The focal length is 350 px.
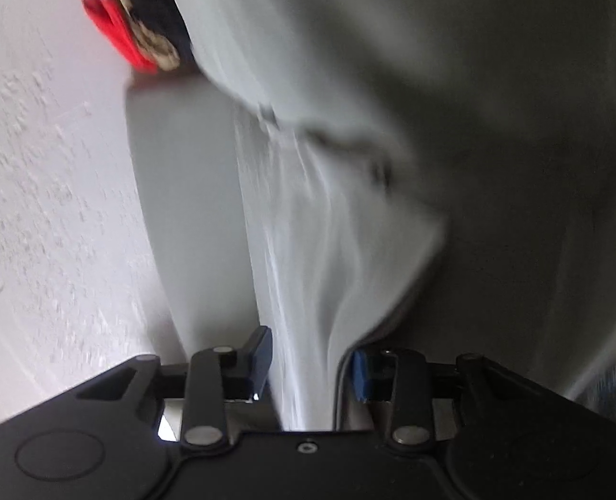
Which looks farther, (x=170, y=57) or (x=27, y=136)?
(x=27, y=136)

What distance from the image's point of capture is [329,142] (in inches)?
6.12

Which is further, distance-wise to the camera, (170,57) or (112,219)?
(112,219)

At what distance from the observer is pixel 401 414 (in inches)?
2.50

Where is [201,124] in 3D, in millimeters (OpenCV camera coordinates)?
(-200, -237, 621)

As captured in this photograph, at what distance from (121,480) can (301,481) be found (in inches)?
1.13

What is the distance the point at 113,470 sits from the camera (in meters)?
0.04

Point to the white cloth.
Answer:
(302, 255)

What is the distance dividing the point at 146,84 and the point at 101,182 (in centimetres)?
29.2

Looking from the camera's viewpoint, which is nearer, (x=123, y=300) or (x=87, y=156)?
(x=87, y=156)

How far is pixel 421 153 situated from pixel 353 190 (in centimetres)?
3.2

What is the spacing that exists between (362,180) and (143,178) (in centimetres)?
67.9

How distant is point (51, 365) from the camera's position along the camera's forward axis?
957mm

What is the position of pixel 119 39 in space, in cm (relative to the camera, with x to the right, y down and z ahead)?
(-32.3, -36.2, 46.6)

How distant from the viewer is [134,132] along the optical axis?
639 mm

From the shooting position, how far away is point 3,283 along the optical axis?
0.77 m

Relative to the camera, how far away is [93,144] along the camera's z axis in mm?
705

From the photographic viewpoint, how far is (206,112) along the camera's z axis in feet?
1.99
